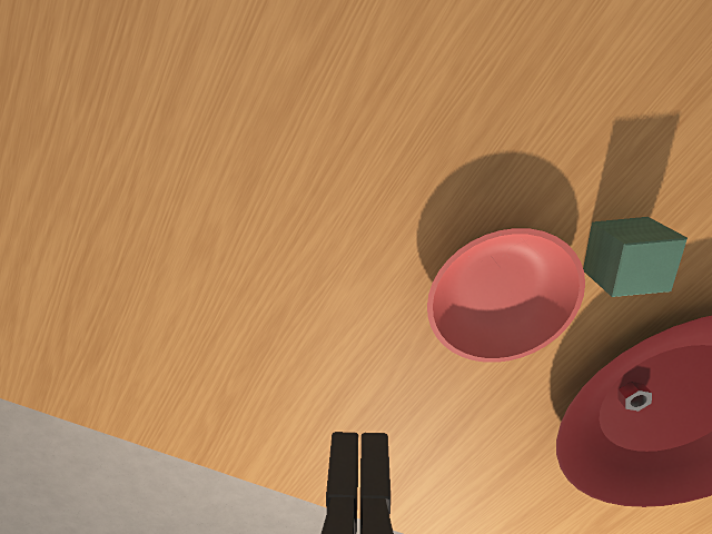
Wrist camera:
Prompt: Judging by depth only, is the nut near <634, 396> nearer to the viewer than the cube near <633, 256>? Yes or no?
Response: no

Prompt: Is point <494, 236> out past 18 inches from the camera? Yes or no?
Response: no

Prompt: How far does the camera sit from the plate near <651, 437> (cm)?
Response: 28.9 centimeters

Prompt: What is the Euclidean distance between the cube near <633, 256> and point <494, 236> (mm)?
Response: 65 millimeters

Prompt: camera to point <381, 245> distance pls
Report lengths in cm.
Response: 21.9 centimeters

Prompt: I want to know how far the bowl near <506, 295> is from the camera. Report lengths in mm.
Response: 231 millimeters

